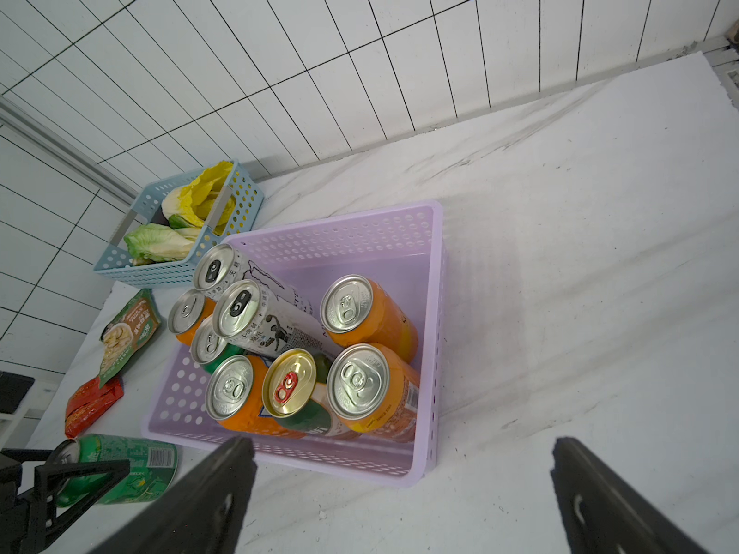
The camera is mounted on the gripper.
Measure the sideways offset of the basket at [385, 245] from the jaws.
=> 2.6 cm left
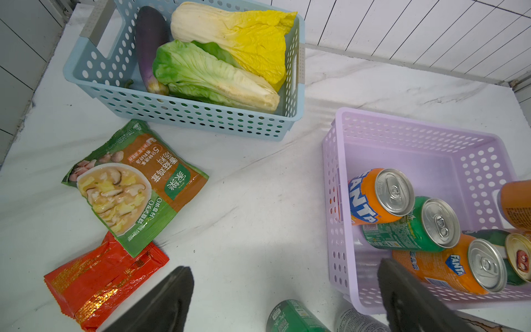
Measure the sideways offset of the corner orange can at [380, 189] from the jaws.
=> 12.3 cm right
